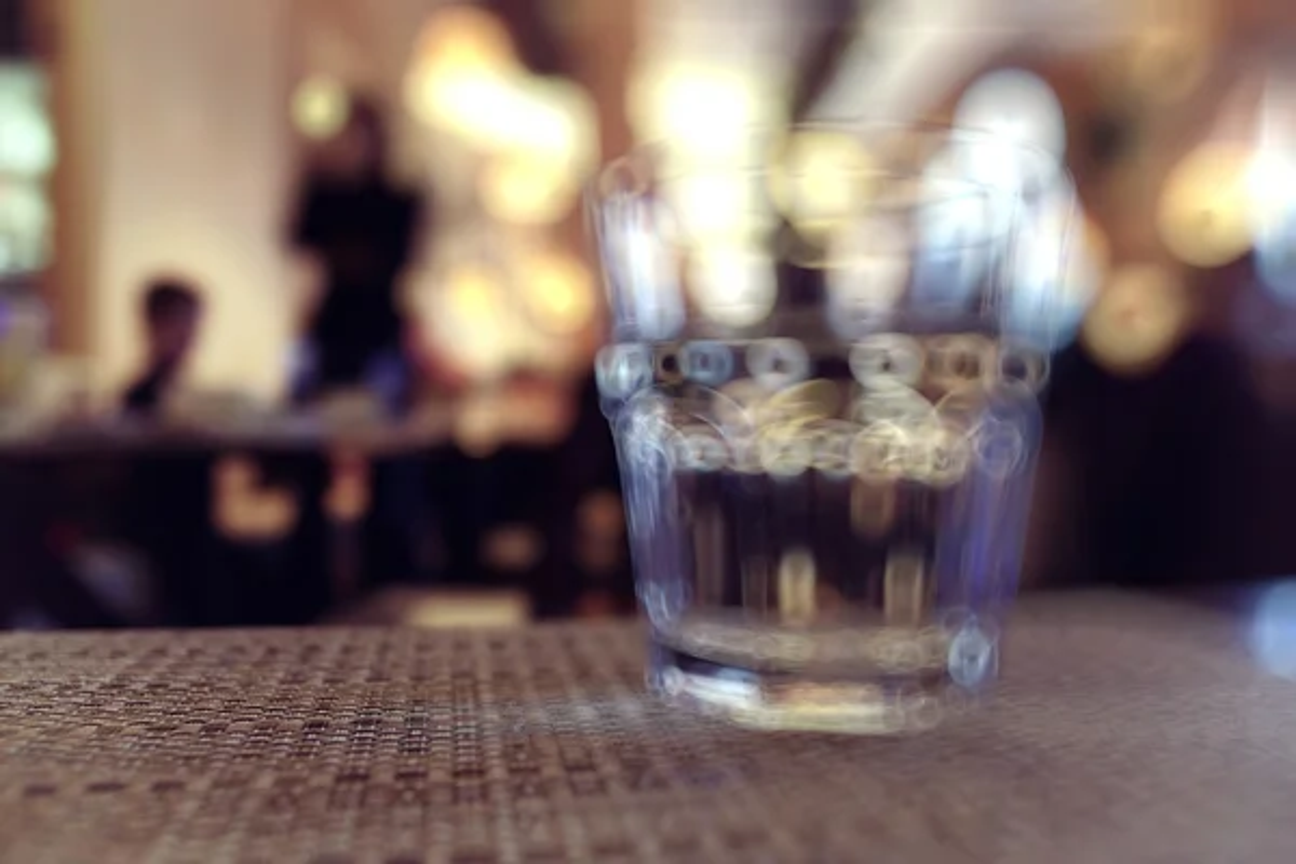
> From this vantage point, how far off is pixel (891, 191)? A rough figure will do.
Approximately 35 cm.
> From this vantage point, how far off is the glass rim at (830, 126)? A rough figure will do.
Approximately 35 cm.
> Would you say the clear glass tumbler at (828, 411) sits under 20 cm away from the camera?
No.
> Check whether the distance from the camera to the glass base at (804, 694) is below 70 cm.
Yes.
